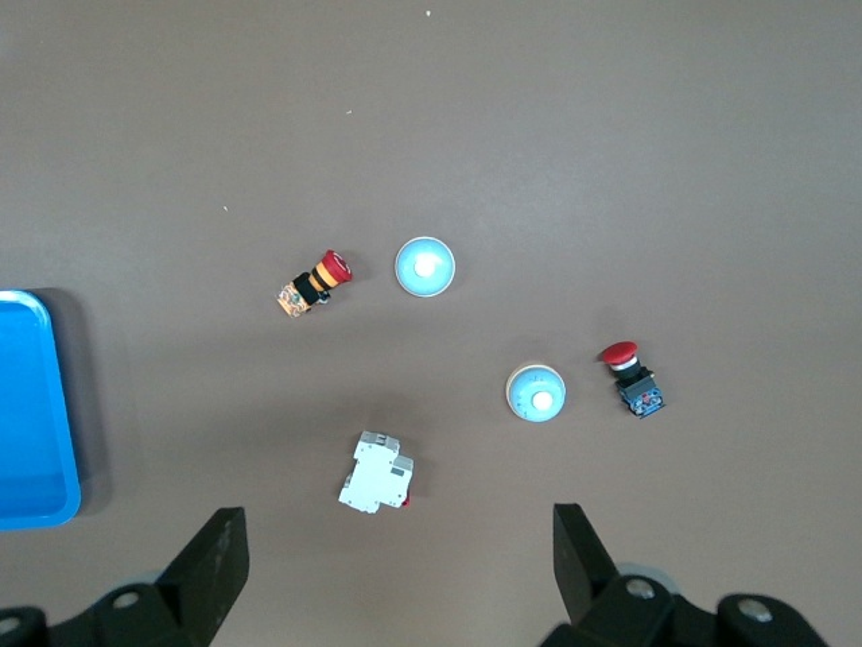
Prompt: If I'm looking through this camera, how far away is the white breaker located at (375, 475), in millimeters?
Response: 558 millimeters.

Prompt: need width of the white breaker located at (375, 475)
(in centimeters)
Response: 6.4 centimeters.

